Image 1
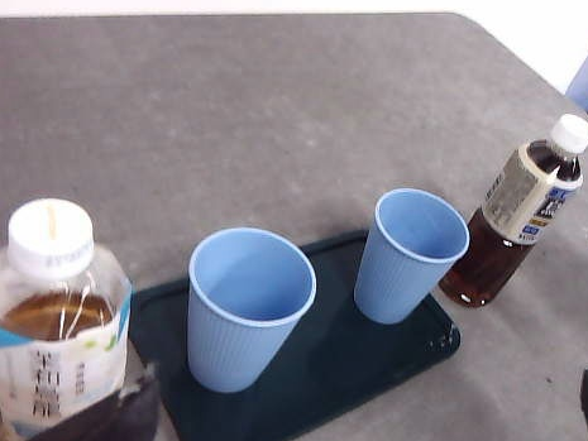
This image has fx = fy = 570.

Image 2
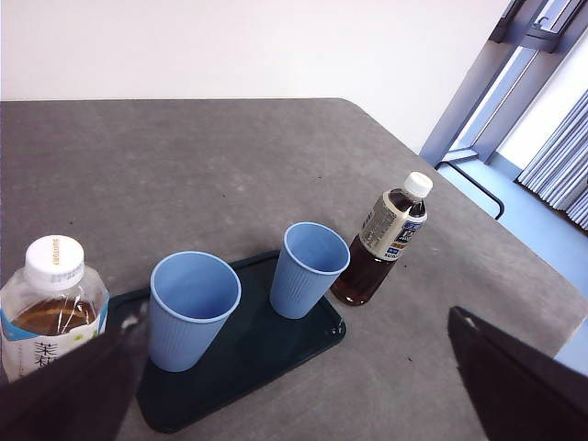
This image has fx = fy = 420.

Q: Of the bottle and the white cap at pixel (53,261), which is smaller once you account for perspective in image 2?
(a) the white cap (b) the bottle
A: (a) the white cap
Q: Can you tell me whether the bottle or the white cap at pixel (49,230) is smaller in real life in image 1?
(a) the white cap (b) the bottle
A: (a) the white cap
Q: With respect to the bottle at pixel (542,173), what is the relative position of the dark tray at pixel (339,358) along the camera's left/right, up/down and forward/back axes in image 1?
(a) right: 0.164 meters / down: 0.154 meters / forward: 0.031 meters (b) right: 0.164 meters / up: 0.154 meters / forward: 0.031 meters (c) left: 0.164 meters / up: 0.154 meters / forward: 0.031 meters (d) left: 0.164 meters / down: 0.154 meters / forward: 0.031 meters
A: (d) left: 0.164 meters / down: 0.154 meters / forward: 0.031 meters
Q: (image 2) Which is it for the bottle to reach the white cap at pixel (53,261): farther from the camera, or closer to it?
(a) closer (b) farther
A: (a) closer
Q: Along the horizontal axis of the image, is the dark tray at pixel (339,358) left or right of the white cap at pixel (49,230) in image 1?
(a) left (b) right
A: (b) right
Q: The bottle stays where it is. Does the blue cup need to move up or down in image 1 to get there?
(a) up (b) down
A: (a) up
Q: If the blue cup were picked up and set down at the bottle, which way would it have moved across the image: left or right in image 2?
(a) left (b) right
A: (b) right
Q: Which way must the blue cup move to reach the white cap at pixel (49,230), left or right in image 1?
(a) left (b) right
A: (a) left
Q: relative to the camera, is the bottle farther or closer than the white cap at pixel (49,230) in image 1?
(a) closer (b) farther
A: (b) farther
